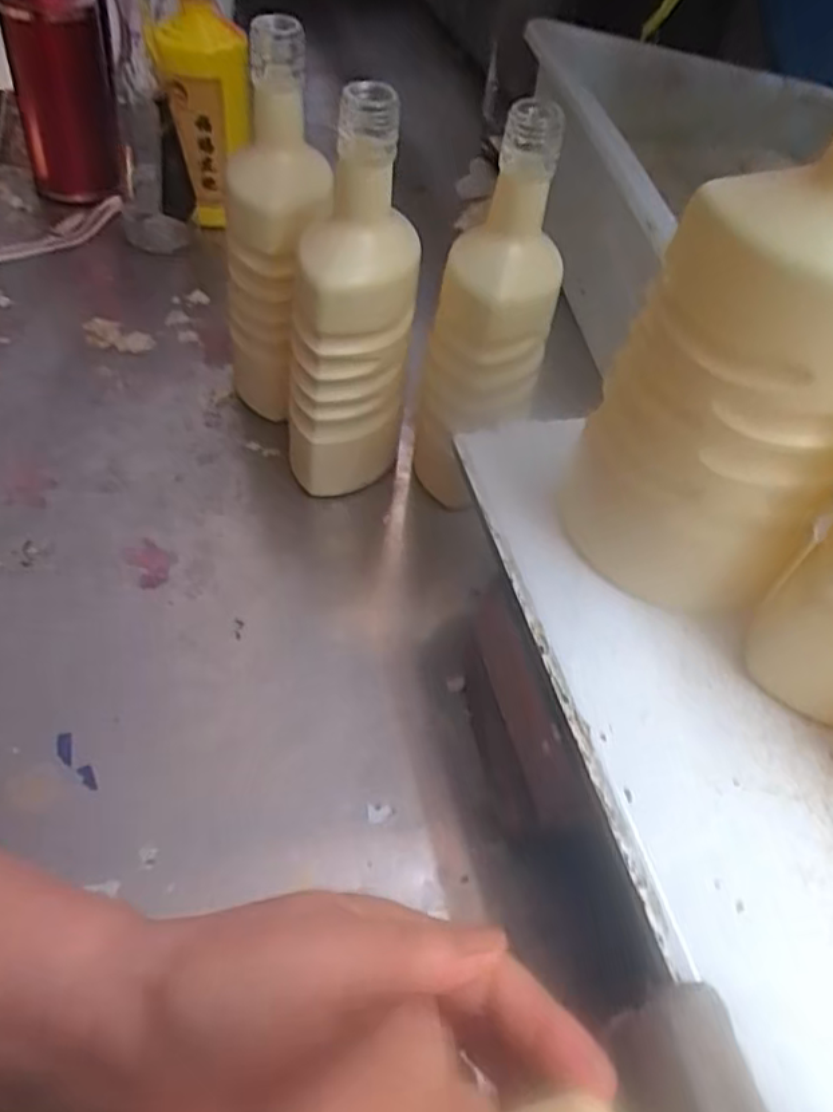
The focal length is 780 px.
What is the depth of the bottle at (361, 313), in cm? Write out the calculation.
Edges: (380, 81), (333, 498)
Physical span ≈ 25.0 cm
Span in the image = √((380 - 333)² + (498 - 81)²) = 420 px
Depth = focal length × physical span / span in the image = 780 × 25.0 / 420 = 46.4 cm
